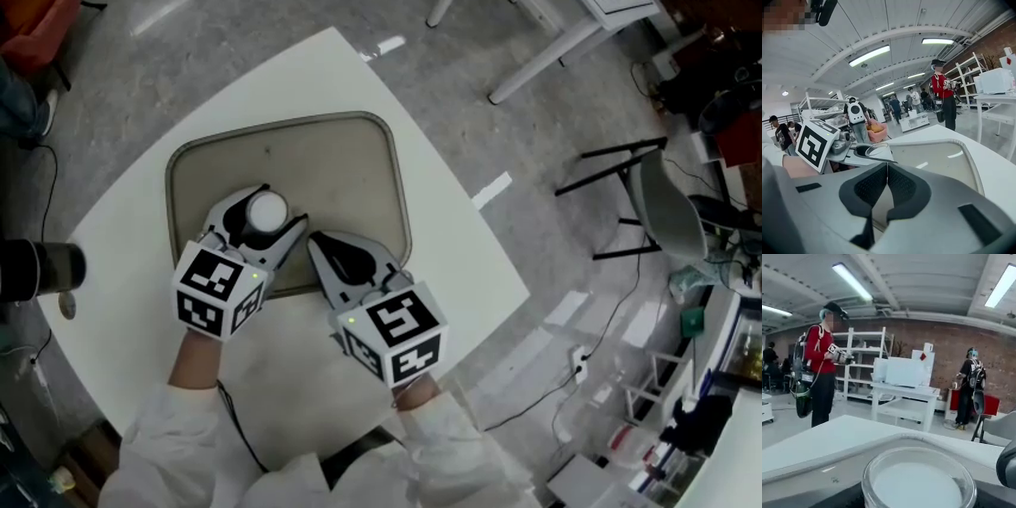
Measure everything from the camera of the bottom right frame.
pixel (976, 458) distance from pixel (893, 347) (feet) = 13
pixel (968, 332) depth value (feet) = 11
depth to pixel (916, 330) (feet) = 13
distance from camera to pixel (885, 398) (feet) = 10
